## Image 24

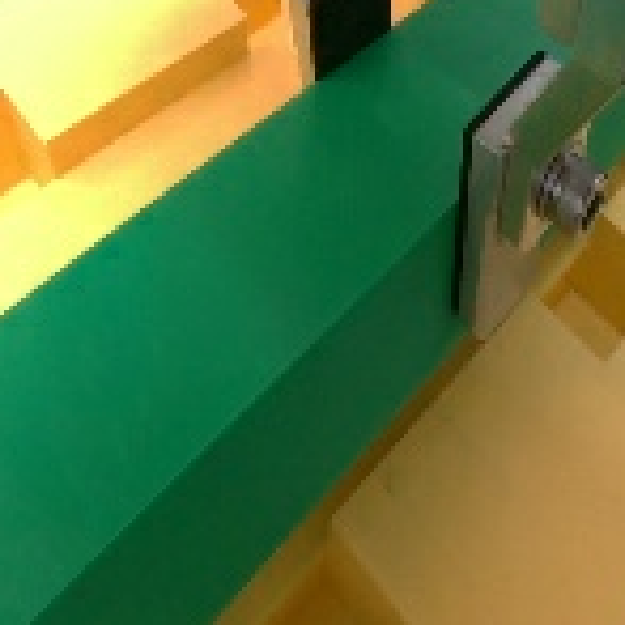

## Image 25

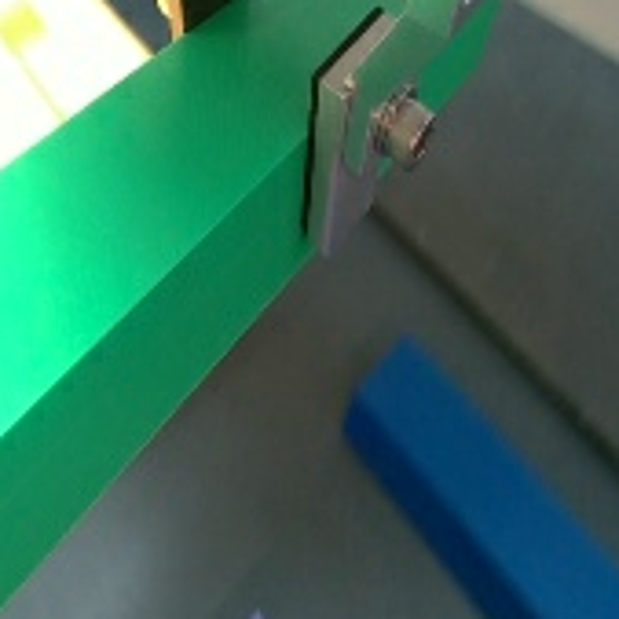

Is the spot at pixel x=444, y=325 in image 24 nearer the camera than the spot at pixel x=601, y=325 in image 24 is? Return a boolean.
true

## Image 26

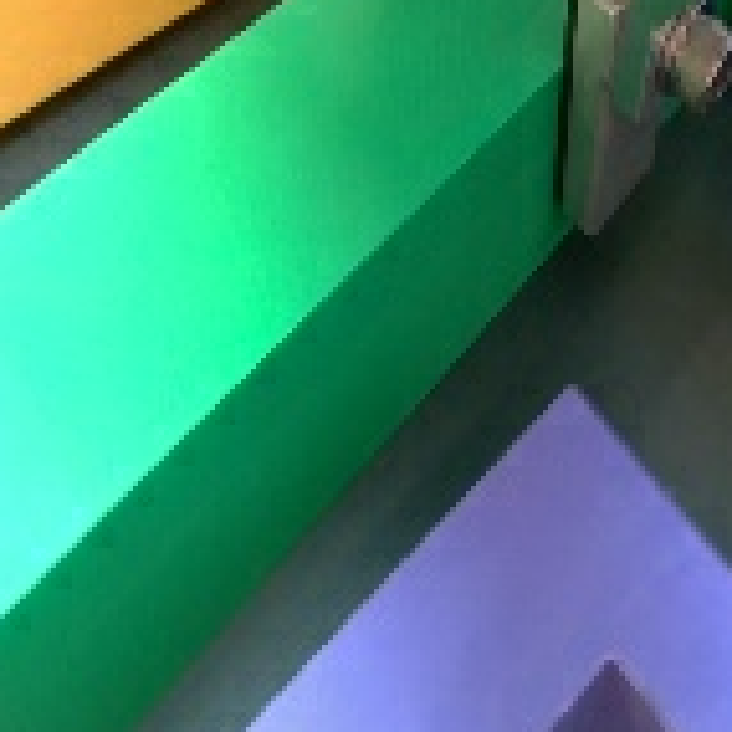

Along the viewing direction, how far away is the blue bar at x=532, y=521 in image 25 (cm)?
25.7 centimeters

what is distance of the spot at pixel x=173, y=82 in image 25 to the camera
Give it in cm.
13.8 centimeters

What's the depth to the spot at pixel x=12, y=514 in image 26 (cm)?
9.9 centimeters

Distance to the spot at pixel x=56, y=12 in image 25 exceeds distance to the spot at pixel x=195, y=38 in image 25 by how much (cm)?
18.4 centimeters

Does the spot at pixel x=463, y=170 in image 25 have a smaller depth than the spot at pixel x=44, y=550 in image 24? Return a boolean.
false

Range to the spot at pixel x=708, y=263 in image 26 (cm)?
14.1 centimeters

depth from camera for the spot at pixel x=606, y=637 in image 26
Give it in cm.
8.5 centimeters

